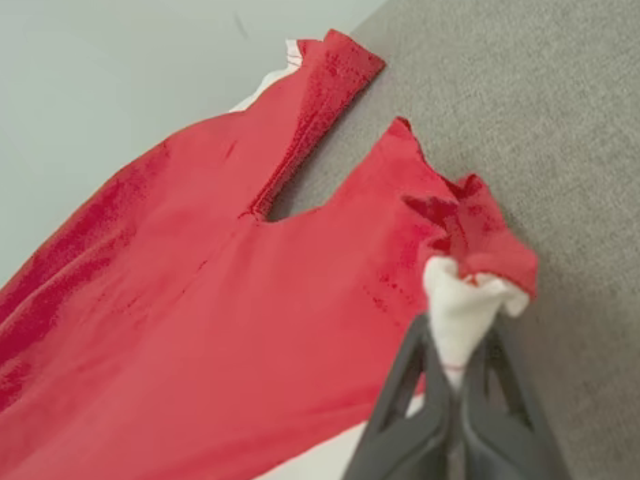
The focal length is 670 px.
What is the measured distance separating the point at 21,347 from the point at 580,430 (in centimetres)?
29.7

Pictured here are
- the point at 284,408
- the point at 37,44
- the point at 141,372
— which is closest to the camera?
the point at 284,408

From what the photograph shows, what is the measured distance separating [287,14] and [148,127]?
168 mm

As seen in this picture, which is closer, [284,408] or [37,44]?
[284,408]

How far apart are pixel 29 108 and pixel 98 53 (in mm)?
88

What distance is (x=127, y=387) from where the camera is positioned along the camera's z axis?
255 millimetres

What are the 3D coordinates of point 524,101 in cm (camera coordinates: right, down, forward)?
(6.9, -4.8, 22.3)

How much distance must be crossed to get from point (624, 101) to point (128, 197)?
27.0cm

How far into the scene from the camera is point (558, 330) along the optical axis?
6.39 inches

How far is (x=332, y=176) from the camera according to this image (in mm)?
292

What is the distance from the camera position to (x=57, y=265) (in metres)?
0.390

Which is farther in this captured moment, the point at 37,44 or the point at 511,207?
the point at 37,44

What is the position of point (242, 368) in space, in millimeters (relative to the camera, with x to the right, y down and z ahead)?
(-24, 41, 217)

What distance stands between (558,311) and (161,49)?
20.06 inches

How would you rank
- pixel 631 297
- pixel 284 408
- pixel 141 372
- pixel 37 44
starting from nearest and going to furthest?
pixel 631 297 < pixel 284 408 < pixel 141 372 < pixel 37 44

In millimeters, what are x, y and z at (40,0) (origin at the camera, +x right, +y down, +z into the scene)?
(-207, -181, 588)

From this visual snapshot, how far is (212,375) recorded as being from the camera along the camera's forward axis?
225 millimetres

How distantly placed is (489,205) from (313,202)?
0.110m

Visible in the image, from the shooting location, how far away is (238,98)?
0.633 metres

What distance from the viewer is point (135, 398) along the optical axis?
0.243 m

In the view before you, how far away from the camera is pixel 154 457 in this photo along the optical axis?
0.214 meters

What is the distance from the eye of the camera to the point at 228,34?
59.5 cm
